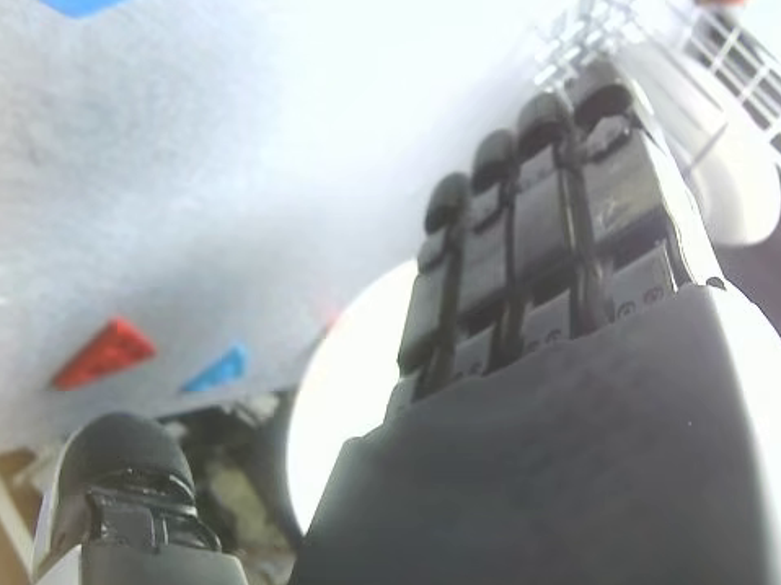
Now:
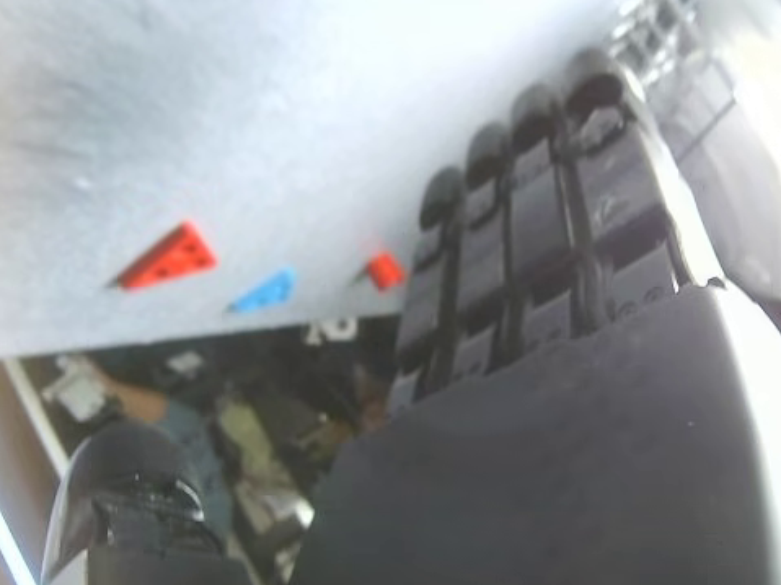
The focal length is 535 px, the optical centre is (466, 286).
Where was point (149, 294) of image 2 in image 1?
[88, 390]
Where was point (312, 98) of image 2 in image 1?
[225, 196]
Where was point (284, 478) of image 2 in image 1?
[281, 542]
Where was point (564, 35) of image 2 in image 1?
[482, 108]
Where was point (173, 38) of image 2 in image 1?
[66, 167]
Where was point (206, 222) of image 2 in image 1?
[136, 317]
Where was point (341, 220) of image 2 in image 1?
[285, 296]
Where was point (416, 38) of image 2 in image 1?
[323, 132]
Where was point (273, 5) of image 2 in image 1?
[164, 126]
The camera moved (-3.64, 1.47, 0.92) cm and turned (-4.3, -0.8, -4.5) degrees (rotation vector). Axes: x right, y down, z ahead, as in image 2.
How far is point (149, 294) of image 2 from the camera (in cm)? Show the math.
In image 1: (88, 390)
Lens distortion: small
Corrected for the turn = (88, 390) rotated by (4.3, 0.8, 4.5) degrees = (97, 319)
Disparity in x = 97 − 149 = -52 px
Pixels from centre = 97 − 466 = -369 px
Depth = (focal length × move right − pixels from centre × move ahead) / disparity = (535 × (-3.64) − (-369) × 0.92) / (-52) = (-1947.4 − (-339.48)) / (-52) = -1607.92 / (-52) = 30.9 cm
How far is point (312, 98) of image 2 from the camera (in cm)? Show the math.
In image 1: (225, 196)
Lens distortion: small
Corrected for the turn = (225, 196) rotated by (4.3, 0.8, 4.5) degrees = (239, 136)
Disparity in x = 239 − 312 = -73 px
Pixels from centre = 239 − 466 = -227 px
Depth = (focal length × move right − pixels from centre × move ahead) / disparity = (535 × (-3.64) − (-227) × 0.92) / (-73) = (-1947.4 − (-208.84)) / (-73) = -1738.56 / (-73) = 23.8 cm
